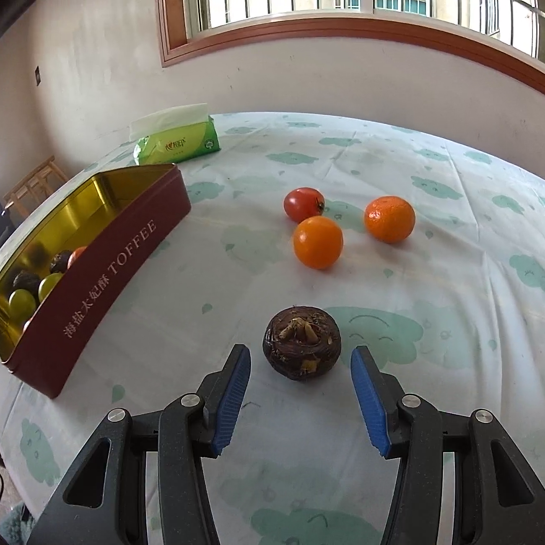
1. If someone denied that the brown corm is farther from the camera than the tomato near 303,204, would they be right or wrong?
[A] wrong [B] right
B
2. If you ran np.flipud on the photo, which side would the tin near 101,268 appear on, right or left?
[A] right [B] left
B
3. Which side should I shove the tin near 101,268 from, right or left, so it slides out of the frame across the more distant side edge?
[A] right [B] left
B
